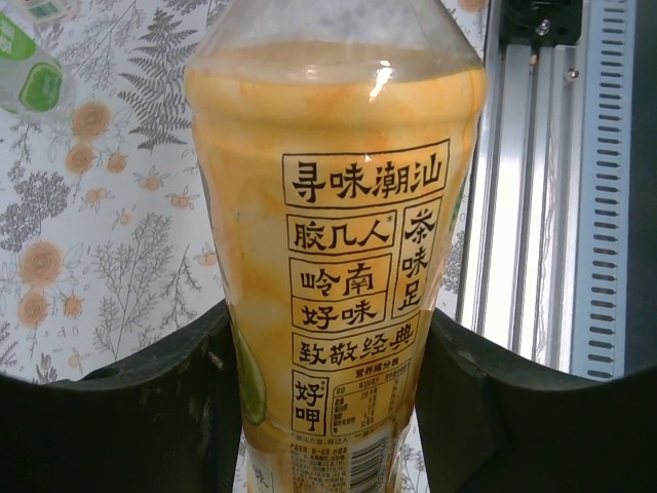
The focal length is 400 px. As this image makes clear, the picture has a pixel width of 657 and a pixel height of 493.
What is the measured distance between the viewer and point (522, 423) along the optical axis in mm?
60

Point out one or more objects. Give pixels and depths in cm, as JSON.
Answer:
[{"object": "green-labelled bottle", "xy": [30, 80], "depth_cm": 34.9}]

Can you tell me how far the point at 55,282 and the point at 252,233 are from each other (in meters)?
0.376

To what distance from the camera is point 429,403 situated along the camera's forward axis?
107 mm

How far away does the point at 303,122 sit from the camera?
6.1 cm

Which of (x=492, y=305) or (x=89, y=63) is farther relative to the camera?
(x=89, y=63)

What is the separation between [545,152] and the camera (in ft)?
1.162

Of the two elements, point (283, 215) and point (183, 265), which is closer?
point (283, 215)

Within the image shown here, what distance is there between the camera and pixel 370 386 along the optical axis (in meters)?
0.089

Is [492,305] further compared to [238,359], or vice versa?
[492,305]

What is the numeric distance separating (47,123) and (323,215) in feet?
1.476

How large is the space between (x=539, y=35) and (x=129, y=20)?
40.7 centimetres

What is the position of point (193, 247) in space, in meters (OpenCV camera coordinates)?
(-0.119, 0.000, 0.363)

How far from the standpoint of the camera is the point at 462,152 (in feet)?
0.233

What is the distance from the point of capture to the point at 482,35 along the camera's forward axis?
1.249 ft

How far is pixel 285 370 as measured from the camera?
88 millimetres

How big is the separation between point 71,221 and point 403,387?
1.266ft

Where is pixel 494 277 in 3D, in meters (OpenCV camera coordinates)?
(0.143, 0.026, 0.337)
